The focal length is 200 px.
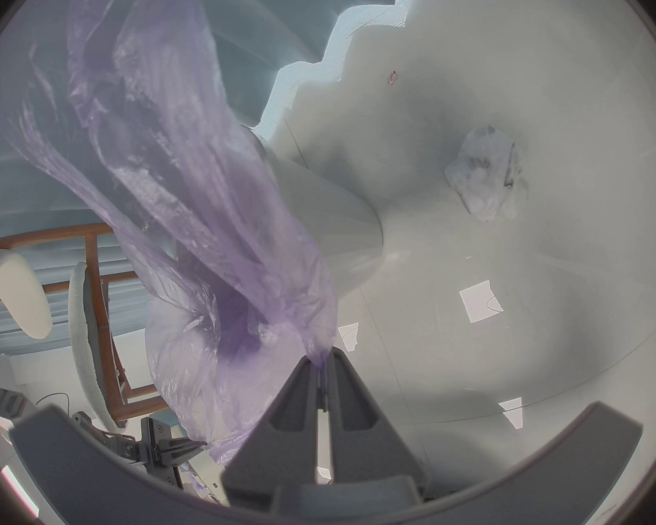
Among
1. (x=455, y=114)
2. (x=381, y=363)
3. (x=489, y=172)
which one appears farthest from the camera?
(x=381, y=363)

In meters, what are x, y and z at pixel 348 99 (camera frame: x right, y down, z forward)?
(0.040, -0.312, 0.306)

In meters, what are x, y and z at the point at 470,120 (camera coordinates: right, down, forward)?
(0.204, -0.198, 0.200)

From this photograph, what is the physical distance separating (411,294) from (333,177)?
0.248 meters

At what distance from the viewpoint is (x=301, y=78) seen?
346 mm

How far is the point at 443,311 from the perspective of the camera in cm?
25.3

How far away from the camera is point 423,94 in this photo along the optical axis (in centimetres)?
23.4

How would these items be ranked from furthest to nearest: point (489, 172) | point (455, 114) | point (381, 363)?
point (381, 363)
point (455, 114)
point (489, 172)

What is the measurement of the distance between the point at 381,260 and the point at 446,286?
10.6 cm

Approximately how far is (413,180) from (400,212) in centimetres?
5.2

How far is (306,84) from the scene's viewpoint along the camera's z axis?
34.2cm

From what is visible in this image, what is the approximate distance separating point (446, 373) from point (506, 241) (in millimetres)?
207

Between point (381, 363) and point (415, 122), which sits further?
point (381, 363)

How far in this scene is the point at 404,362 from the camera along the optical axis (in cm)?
28.6

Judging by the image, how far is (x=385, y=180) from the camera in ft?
0.970

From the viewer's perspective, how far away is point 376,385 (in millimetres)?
317

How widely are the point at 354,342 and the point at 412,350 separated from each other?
0.107 m

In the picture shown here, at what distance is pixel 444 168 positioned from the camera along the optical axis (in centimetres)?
23.8

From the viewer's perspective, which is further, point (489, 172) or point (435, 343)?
point (435, 343)

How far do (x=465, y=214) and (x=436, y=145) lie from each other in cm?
11.1

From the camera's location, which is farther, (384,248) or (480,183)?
(384,248)

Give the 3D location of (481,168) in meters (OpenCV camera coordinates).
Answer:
(0.182, -0.109, 0.182)

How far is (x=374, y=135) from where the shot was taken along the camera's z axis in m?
0.295
